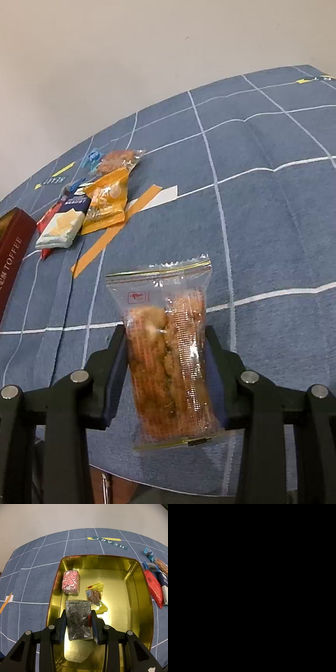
Which of pixel 87,622 and the yellow wrapper near 94,595 is at the front, depth-wise?
A: the yellow wrapper near 94,595
B: pixel 87,622
Answer: B
Which of the pink patterned packet near 71,582 and pixel 144,569 is at the front, depth-wise?
A: the pink patterned packet near 71,582
B: pixel 144,569
Answer: A
Which of pixel 30,568 and the gold tin near 140,607 is at the front, depth-wise?
A: the gold tin near 140,607
B: pixel 30,568
Answer: A
Which of pixel 138,604 and pixel 38,536 is at the front, depth-wise?
A: pixel 138,604
B: pixel 38,536
Answer: A
is pixel 109,613 further away than 20 cm from cam
A: Yes
B: No
Answer: B
Guess how far pixel 79,640 is from the lens.
A: 3.4 cm
B: 12.9 cm
C: 6.6 cm
Answer: B
